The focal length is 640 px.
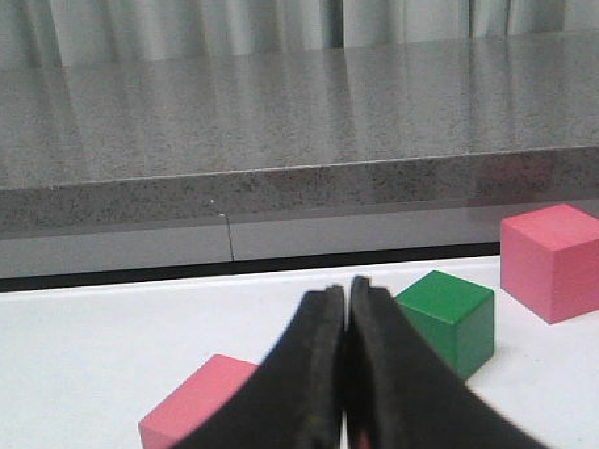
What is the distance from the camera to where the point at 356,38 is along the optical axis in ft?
3.598

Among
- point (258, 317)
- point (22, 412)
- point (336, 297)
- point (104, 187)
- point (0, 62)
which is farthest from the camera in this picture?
point (0, 62)

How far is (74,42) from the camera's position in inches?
45.72

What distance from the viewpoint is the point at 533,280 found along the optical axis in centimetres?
45.7

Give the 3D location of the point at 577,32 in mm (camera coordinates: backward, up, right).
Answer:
(-1026, 318, 460)

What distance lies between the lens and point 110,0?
1136 millimetres

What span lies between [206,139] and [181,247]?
4.74 inches

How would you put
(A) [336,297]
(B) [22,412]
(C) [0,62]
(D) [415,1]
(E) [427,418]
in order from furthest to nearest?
(C) [0,62]
(D) [415,1]
(B) [22,412]
(A) [336,297]
(E) [427,418]

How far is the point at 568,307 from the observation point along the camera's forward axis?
1.479 feet

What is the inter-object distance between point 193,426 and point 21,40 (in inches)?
42.78

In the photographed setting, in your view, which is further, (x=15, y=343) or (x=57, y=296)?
(x=57, y=296)

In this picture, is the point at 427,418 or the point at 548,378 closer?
the point at 427,418

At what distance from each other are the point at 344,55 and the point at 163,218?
570 millimetres

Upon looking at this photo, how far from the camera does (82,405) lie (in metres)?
0.440

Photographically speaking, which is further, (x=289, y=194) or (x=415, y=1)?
(x=415, y=1)

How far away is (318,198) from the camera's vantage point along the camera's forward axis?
54.0 centimetres

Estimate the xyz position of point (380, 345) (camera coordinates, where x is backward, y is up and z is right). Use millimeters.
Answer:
(-96, -18, 12)

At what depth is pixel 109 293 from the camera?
22.61 inches

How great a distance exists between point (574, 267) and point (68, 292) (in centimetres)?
41.8

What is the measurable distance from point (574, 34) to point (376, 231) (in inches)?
26.09

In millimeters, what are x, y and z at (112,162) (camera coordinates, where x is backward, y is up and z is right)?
(-598, 57, -169)

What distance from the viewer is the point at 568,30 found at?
105.0cm

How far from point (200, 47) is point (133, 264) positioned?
0.678 m
